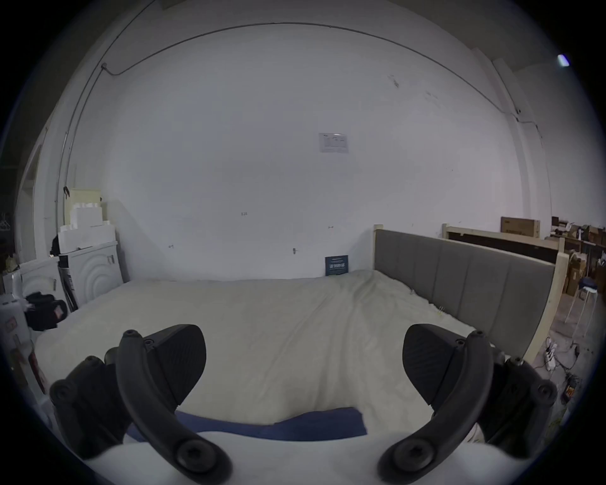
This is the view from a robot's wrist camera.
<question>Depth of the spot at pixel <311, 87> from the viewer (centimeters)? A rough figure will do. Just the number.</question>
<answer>109</answer>
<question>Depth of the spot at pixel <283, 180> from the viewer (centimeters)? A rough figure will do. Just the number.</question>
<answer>120</answer>
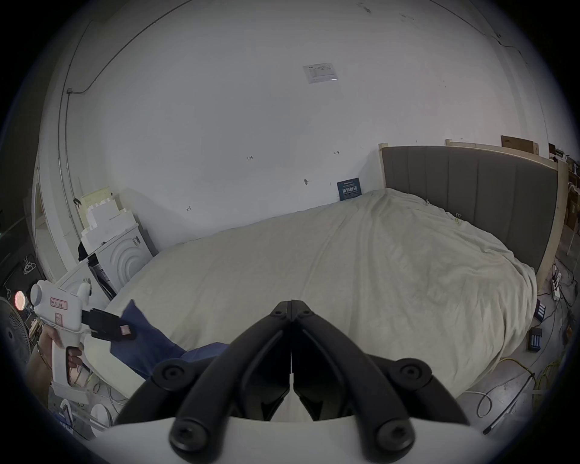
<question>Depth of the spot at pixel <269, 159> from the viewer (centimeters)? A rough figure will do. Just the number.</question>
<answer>114</answer>
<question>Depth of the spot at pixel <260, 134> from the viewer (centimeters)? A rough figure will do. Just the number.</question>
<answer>107</answer>
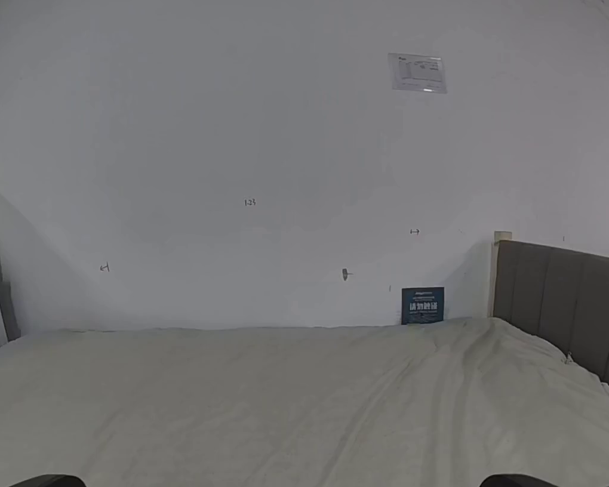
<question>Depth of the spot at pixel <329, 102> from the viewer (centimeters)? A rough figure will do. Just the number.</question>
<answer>123</answer>
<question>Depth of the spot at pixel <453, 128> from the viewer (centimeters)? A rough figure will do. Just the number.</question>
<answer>124</answer>
